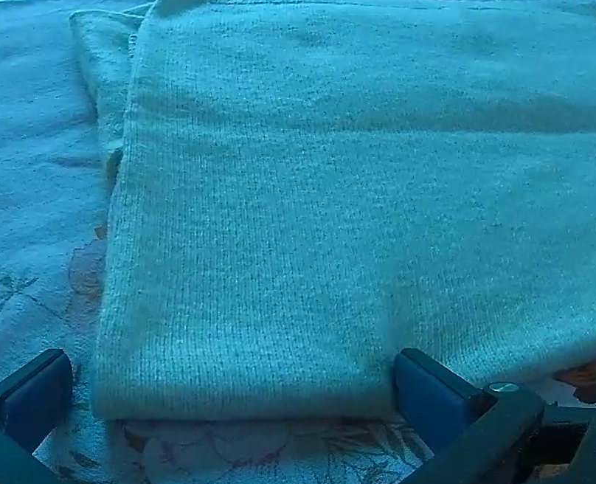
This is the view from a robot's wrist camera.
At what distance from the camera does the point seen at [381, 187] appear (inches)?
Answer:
7.8
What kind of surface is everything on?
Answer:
A floral-patterned cloth
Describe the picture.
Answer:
A folded, light teal knitted item lies on a flower-patterned cloth, with dark gripper fingers at the bottom left and bottom right.
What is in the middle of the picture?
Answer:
A folded knitted fabric item
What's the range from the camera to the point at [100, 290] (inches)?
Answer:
6.6
